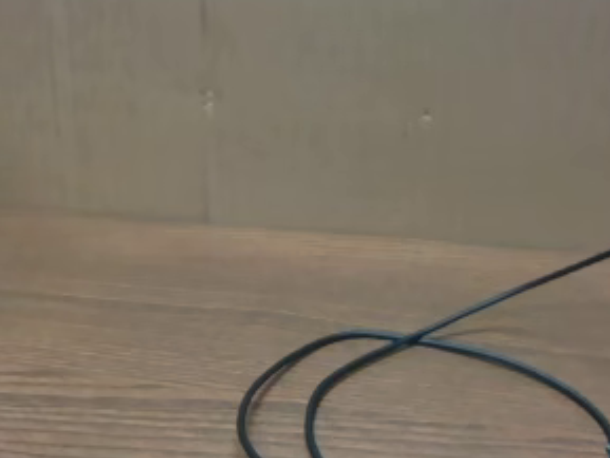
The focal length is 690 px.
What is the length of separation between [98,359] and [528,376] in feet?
0.915

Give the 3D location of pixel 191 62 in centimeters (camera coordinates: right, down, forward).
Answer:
(-10.2, -14.8, 60.8)

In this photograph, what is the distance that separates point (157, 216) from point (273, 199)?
11.7 centimetres

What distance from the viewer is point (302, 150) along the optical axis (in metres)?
0.622

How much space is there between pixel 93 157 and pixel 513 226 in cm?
39.5

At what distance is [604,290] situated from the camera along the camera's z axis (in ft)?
1.818

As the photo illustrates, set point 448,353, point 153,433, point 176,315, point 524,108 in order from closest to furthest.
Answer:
point 153,433, point 448,353, point 176,315, point 524,108

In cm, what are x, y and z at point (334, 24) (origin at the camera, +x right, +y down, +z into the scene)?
(2.4, -17.1, 57.9)

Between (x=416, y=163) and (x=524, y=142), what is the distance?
90 mm

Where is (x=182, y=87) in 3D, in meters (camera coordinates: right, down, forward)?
(-0.111, -0.128, 0.616)

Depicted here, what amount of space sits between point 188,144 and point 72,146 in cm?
11.7

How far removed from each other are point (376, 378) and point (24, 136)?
0.428m

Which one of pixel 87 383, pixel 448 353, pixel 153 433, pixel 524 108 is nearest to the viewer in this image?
pixel 153 433

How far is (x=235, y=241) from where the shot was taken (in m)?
0.619

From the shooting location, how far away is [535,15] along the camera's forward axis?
0.554 meters

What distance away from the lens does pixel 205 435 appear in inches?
14.97

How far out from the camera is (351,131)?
610 millimetres

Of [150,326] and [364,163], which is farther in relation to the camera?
[364,163]

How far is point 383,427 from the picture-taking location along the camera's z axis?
392mm

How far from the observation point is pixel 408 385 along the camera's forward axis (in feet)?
1.417

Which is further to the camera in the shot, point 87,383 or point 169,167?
point 169,167

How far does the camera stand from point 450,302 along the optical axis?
20.77 inches

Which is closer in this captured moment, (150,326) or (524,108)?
(150,326)
